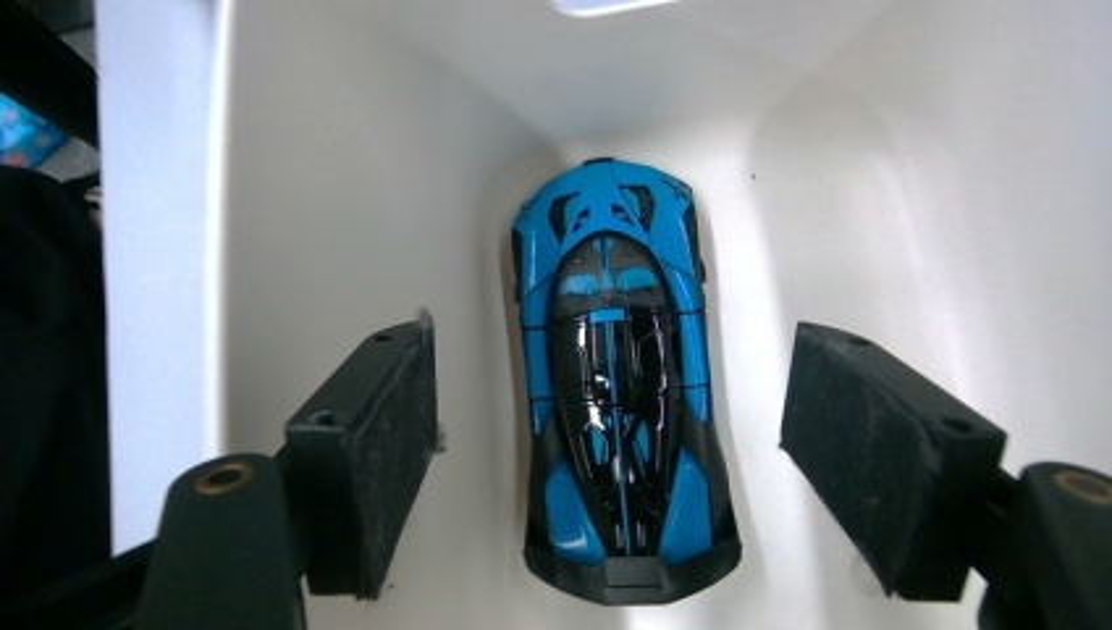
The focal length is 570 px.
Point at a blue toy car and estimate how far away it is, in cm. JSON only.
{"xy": [630, 531], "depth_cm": 17.9}
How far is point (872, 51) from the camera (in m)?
0.184
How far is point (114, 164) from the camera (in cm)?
27.0
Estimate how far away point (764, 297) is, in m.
0.214
